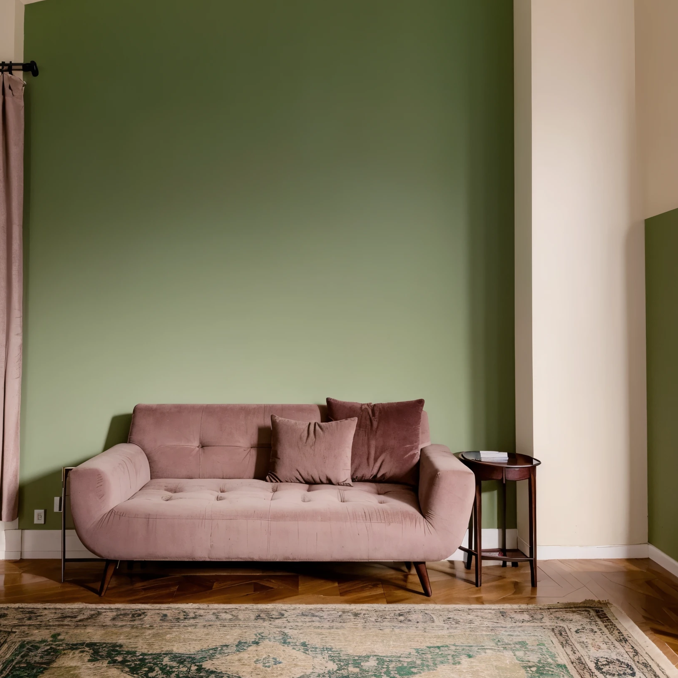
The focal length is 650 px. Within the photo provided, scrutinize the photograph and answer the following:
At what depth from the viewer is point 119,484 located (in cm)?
322

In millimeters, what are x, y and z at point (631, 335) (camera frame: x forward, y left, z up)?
(3772, -1682, 24)

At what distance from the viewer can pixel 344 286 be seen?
12.8 feet

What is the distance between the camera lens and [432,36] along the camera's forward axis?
3.91 metres

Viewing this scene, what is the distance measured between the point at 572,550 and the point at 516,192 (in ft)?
6.86

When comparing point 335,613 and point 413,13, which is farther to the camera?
point 413,13

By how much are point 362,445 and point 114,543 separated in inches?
54.2

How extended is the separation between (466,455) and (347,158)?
6.12ft

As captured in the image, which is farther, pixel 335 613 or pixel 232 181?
pixel 232 181

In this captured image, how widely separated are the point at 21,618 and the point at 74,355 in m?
1.51

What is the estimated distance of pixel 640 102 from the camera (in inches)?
148

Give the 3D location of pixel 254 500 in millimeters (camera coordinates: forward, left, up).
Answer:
(3235, 416, -793)

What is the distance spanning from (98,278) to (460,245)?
7.17 ft

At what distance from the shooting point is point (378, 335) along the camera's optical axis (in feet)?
12.8

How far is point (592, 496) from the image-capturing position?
3.74m

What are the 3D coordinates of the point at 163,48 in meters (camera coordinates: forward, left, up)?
(3.88, 1.07, 1.77)

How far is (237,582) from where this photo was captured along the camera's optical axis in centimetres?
334

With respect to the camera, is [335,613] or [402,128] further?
[402,128]

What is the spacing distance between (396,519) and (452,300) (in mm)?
1410

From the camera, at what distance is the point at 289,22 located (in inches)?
153

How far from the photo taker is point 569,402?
3.73 metres
